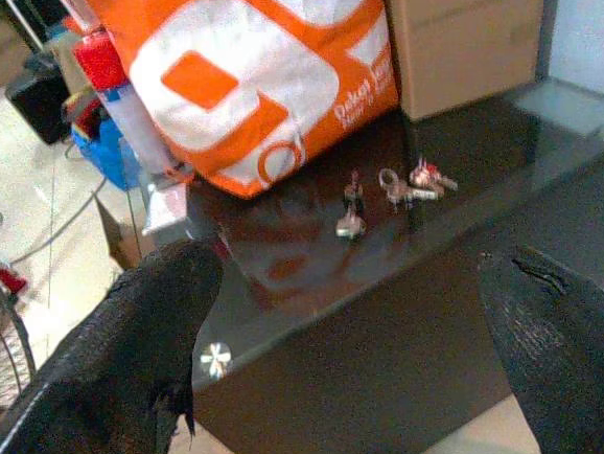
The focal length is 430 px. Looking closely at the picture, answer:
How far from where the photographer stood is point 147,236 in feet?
1.751

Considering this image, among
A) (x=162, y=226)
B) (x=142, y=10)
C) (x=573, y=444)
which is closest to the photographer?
(x=573, y=444)

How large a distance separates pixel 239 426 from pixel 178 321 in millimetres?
392

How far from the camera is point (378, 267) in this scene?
40.4 centimetres

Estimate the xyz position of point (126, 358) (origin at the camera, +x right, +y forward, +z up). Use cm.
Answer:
(-2.6, 6.4, -2.0)

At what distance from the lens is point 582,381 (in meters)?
0.065

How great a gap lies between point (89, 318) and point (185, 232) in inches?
18.42

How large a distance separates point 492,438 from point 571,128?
0.578 metres

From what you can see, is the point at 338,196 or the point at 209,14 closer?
the point at 209,14

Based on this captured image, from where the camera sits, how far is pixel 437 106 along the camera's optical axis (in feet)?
1.780

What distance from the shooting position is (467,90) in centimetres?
53.7

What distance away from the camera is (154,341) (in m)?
0.071

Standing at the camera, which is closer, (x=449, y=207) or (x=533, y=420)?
(x=533, y=420)

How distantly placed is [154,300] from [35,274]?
154.7cm

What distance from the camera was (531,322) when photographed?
0.077 meters

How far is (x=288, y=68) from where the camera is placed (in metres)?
0.446

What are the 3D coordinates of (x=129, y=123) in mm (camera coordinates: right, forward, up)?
(-218, 542, 130)

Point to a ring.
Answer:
[393, 187]
